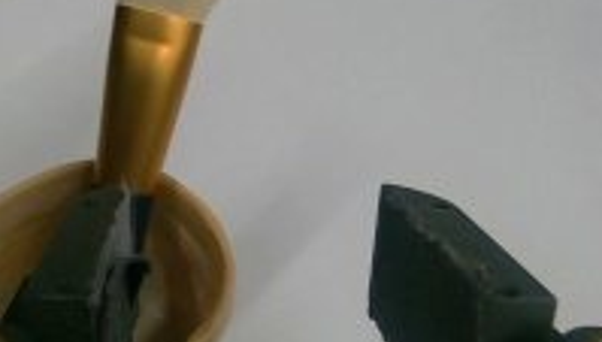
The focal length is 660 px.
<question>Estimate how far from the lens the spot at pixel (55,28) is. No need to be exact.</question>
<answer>In camera coordinates, the spot at pixel (55,28) has a depth of 30 centimeters.</answer>
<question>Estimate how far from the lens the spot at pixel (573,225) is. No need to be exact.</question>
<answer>In camera coordinates, the spot at pixel (573,225) has a depth of 31 centimeters.</answer>
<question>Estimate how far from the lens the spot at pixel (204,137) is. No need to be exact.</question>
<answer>In camera coordinates, the spot at pixel (204,137) has a depth of 29 centimeters.</answer>
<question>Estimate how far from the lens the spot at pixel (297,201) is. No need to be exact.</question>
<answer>In camera coordinates, the spot at pixel (297,201) has a depth of 28 centimeters.</answer>
